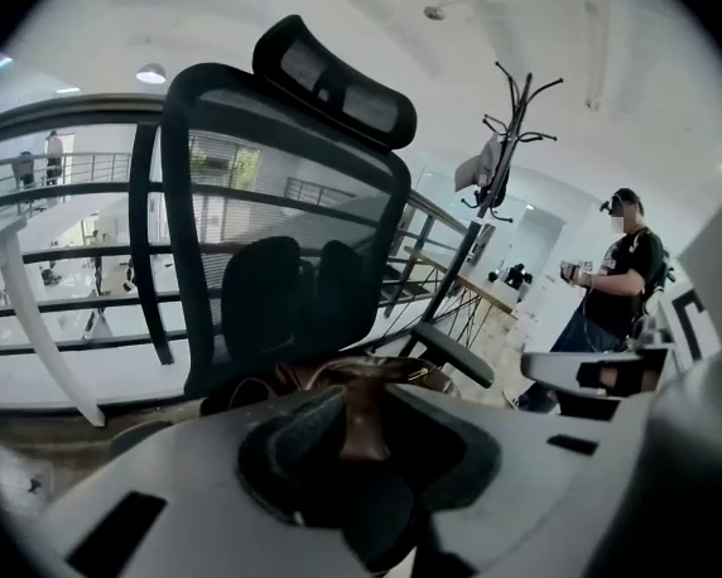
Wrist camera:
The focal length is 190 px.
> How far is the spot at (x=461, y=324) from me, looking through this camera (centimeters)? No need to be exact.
Depth: 209 cm.
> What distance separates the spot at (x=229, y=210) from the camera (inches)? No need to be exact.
Approximately 9 in.
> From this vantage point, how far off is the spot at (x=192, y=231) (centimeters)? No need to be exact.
Depth: 20 cm.
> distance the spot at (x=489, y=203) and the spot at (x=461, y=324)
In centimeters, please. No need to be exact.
Just about 178 cm.
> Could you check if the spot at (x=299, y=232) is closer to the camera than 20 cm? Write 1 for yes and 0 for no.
0
